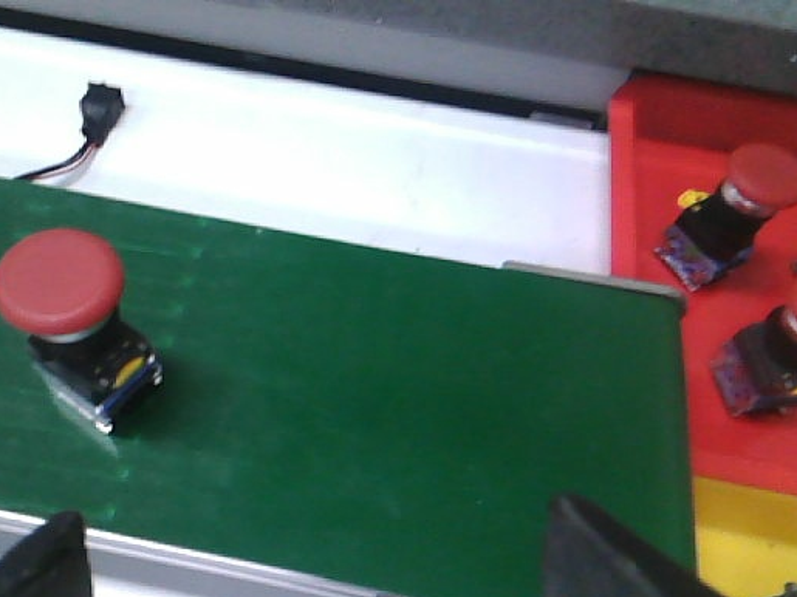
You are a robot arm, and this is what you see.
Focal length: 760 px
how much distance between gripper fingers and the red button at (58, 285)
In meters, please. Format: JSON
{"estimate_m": 0.15}
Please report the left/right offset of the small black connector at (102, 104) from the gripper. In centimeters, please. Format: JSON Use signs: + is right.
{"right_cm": -13}
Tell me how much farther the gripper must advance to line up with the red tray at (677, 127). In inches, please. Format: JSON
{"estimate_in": 15}
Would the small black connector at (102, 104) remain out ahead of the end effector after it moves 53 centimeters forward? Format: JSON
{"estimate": false}
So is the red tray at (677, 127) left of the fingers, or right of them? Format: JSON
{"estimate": "right"}
